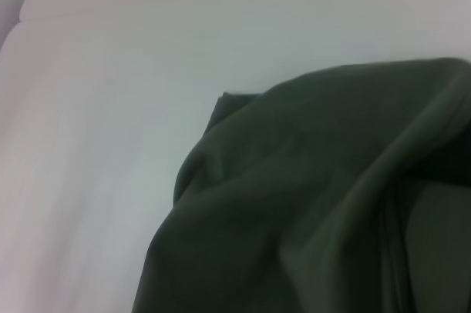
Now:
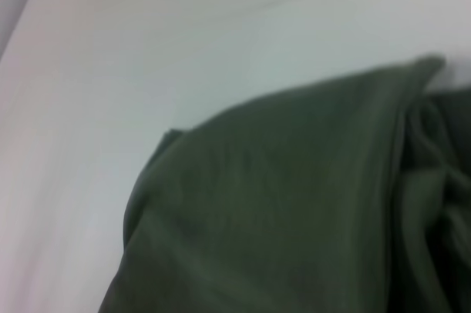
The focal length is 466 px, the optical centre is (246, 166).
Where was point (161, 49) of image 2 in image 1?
[210, 3]
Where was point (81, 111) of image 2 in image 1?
[118, 65]
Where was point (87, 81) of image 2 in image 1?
[124, 33]
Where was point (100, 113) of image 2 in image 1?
[140, 70]
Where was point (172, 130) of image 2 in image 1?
[226, 94]
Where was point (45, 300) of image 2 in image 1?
[86, 265]
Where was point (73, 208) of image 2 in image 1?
[114, 171]
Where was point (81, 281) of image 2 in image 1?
[125, 250]
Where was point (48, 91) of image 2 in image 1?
[79, 39]
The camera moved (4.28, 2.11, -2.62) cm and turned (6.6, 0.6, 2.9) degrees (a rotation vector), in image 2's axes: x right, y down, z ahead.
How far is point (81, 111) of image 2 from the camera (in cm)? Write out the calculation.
Match in image 1: (118, 65)
Lens distortion: small
Without the rotation = (118, 65) rotated by (-6.6, -0.6, -2.9) degrees = (111, 126)
Shift in x = 111 - 81 = 30 px
Pixels from centre = 111 - 246 = -135 px
Depth = (focal length * move right - pixels from centre * move ahead) / shift = (466 * 4.28 - (-135) * (-2.62)) / 30 = (1994.48 - 353.7) / 30 = 1640.78 / 30 = 54.7 cm
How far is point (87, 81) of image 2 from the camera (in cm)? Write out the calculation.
Match in image 1: (124, 33)
Lens distortion: small
Without the rotation = (124, 33) rotated by (-6.6, -0.6, -2.9) degrees = (117, 95)
Shift in x = 117 - 87 = 30 px
Pixels from centre = 117 - 246 = -129 px
Depth = (focal length * move right - pixels from centre * move ahead) / shift = (466 * 4.28 - (-129) * (-2.62)) / 30 = (1994.48 - 337.98) / 30 = 1656.5 / 30 = 55.2 cm
